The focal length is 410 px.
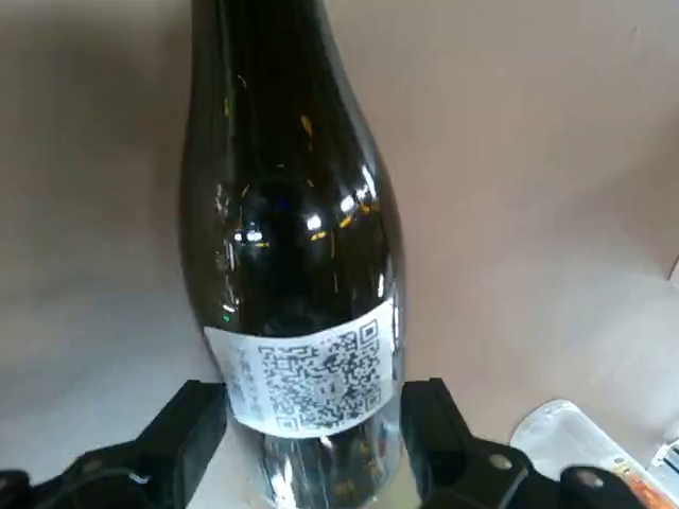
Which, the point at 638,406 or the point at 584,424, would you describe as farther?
the point at 638,406

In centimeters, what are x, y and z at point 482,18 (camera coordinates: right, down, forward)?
(6.5, -11.2, 18.9)

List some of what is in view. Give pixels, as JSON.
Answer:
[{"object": "white label", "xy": [311, 373]}]

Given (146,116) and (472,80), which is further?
(472,80)

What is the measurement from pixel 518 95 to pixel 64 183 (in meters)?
0.219

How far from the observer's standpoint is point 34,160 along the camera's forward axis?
14.6 cm

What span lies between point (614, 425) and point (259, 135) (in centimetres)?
66.9

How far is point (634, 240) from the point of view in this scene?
344mm

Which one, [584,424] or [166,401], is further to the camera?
[584,424]

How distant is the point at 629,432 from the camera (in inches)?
24.33

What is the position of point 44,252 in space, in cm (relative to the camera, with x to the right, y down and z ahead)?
(-12.0, -0.2, 16.3)

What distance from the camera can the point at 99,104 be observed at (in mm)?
146

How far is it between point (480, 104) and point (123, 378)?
0.231 meters

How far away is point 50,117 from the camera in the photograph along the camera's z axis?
14.2 cm

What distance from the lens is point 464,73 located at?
199 millimetres

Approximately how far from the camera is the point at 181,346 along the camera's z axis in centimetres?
21.2

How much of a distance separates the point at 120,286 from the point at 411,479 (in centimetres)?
34.0

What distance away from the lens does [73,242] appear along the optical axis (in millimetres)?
165
